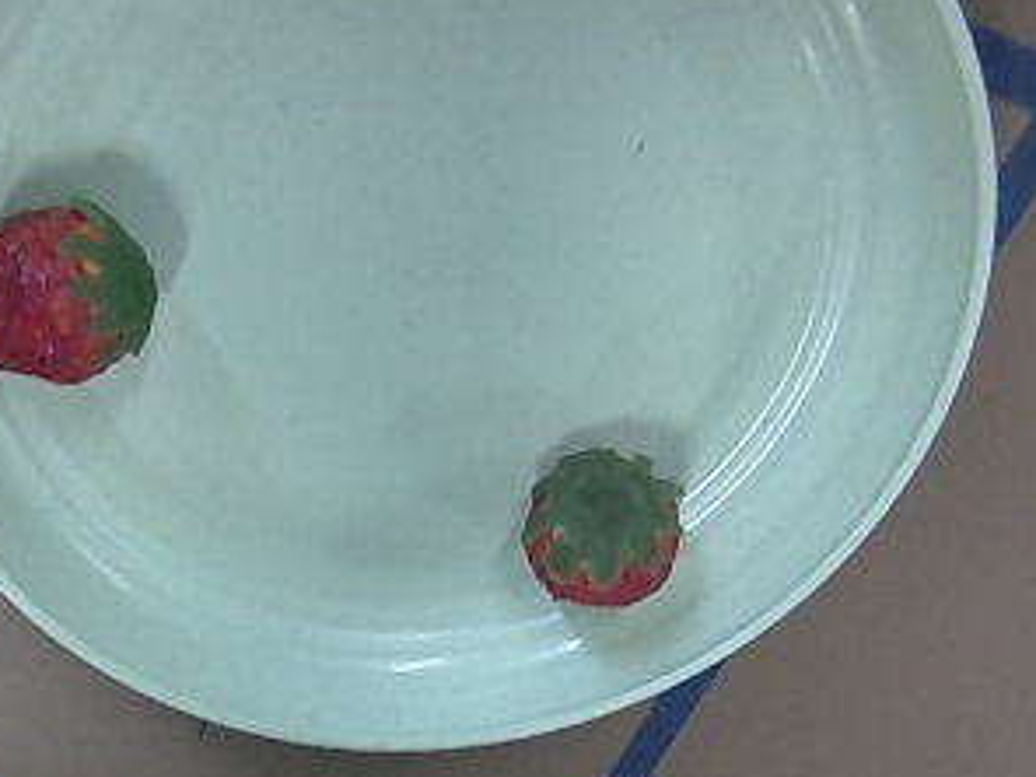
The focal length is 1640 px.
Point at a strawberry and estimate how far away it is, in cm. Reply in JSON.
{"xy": [54, 299], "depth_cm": 27.2}
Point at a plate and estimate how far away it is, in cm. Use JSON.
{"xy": [523, 106], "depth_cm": 28.6}
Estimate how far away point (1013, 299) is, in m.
0.320
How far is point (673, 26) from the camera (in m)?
0.279
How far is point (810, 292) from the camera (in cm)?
30.6
